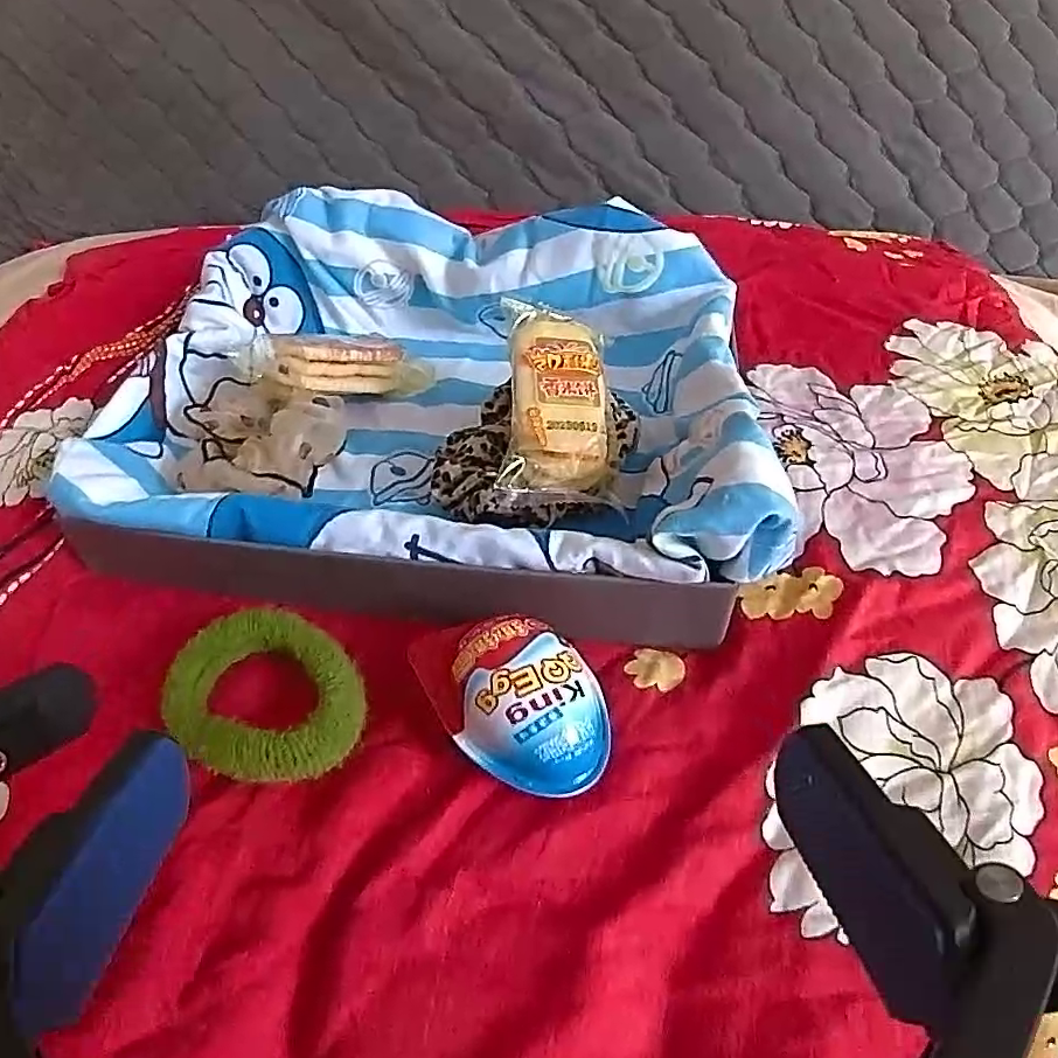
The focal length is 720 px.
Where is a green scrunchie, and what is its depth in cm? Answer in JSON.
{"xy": [263, 695], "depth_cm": 26.4}
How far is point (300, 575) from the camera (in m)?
0.280
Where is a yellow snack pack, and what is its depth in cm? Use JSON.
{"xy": [552, 406], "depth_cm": 28.7}
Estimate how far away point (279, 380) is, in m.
0.339
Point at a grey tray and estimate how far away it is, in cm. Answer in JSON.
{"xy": [377, 582], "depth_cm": 27.2}
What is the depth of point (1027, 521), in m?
0.271
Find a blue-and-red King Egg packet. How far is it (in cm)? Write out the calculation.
Location: (531, 704)
Opposite edges: (474, 624), (572, 797)
Span in pixels = √((572 - 474)² + (797 - 624)²) = 199 px
Real span ≈ 6.4 cm
Depth = focal length · real span / span in pixels = 720 · 6.4 / 199 = 23.2 cm
